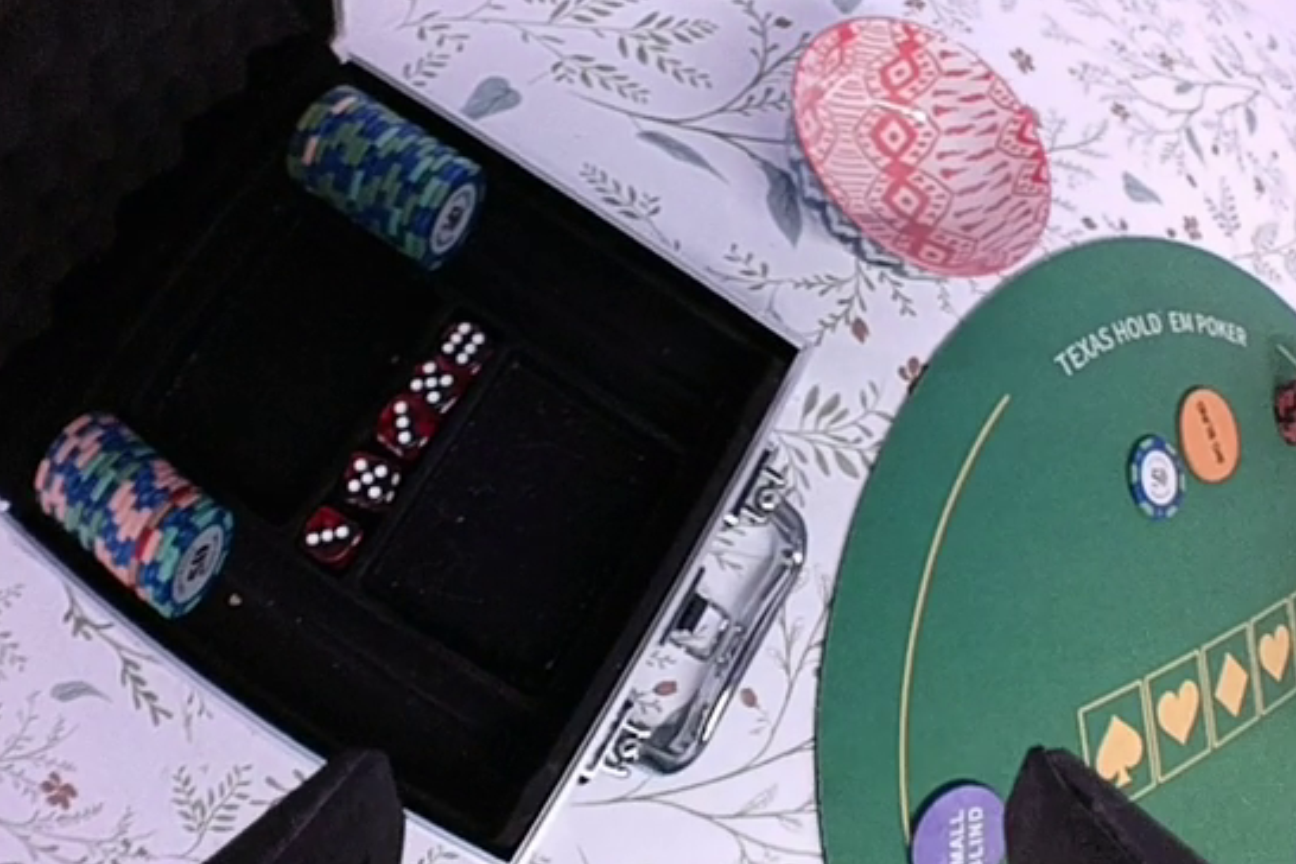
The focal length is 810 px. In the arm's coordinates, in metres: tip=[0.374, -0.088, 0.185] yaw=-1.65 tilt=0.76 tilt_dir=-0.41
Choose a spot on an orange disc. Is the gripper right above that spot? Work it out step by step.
Orange disc: at (1209, 426)
Going straight down, the gripper lands at: (561, 687)
Error right in the picture ~ 0.330 m
Error up in the picture ~ 0.104 m
Picture right, in the arm's axes = (cos(yaw), sin(yaw)) = (cos(-1.65), sin(-1.65)) = (-0.079, -0.997)
Picture up, in the arm's axes = (-sin(yaw), cos(yaw)) = (0.997, -0.079)
Move = error right * picture right + error up * picture up = 0.330 * (-0.079, -0.997) + 0.104 * (0.997, -0.079) = (0.078, -0.337) m
New position = tip + move = (0.374, -0.088) + (0.078, -0.337) = (0.452, -0.425) m
Distance to move = sqrt(0.078**2 + (-0.337)**2) = 0.346 m
Lined up (within 0.02 m)? 0.346 >= 0.02, so no
